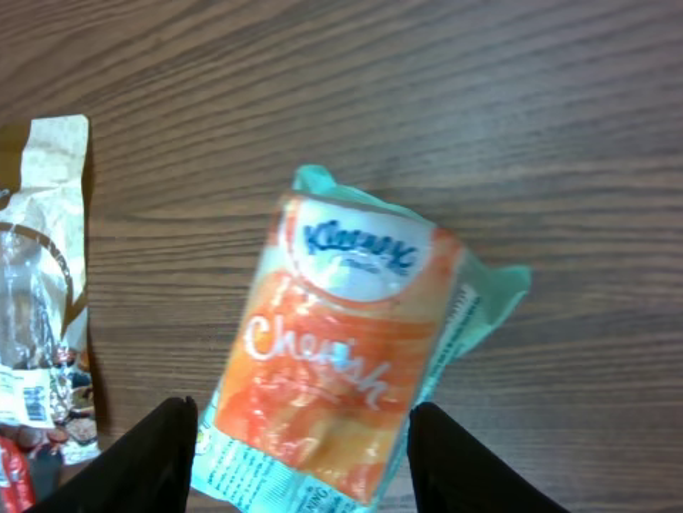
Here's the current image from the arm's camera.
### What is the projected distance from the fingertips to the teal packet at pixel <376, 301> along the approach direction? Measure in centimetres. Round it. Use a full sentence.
Measured along the approach axis, the fingertips are short of the teal packet at pixel <376, 301> by 3 centimetres.

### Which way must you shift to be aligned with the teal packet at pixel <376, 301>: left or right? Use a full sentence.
To reach the teal packet at pixel <376, 301>, the hand has to go right.

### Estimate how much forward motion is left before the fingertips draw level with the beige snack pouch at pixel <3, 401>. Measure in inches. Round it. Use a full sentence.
In the pointing direction, the distance still to close between the jaws and the beige snack pouch at pixel <3, 401> is 6 inches.

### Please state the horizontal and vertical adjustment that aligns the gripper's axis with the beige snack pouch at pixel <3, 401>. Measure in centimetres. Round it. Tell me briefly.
Go 20 centimetres to the left and 14 centimetres down.

